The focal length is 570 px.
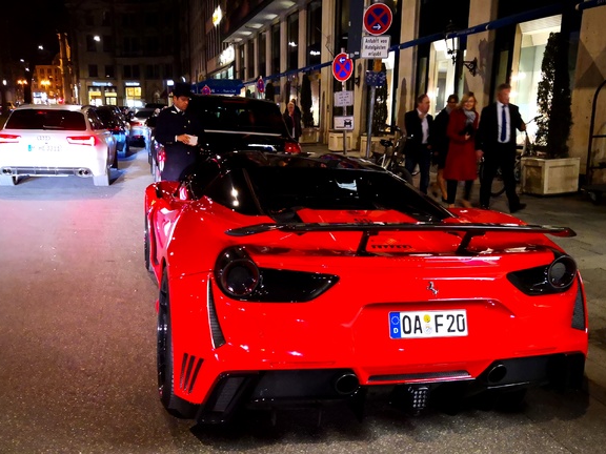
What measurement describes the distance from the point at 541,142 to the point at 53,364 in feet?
37.5

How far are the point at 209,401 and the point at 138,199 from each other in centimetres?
870

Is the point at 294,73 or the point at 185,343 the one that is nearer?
the point at 185,343

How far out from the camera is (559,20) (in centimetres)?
1283

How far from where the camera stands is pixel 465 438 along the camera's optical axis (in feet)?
9.64

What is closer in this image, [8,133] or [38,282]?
[38,282]

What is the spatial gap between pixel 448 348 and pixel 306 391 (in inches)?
26.1

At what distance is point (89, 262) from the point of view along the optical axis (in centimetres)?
632

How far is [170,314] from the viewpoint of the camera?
2.81 metres

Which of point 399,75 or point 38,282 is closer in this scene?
point 38,282

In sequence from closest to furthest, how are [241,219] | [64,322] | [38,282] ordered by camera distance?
[241,219], [64,322], [38,282]

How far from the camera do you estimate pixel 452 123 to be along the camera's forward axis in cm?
901

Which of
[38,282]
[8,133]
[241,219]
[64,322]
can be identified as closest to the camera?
[241,219]

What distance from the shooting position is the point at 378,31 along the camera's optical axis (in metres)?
9.56

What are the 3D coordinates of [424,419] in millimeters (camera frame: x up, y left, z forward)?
(-1054, -664, 3126)

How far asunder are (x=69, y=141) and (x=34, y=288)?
614 centimetres

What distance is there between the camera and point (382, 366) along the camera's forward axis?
2.51 metres

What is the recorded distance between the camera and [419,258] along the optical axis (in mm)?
2588

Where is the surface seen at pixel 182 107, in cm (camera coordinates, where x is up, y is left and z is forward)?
(164, 166, 794)

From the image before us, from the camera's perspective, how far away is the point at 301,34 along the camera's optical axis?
101 feet

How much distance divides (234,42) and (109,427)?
165 feet

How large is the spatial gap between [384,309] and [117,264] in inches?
175

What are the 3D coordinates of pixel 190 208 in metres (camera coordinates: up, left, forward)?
(0.11, 0.70, 3.58)
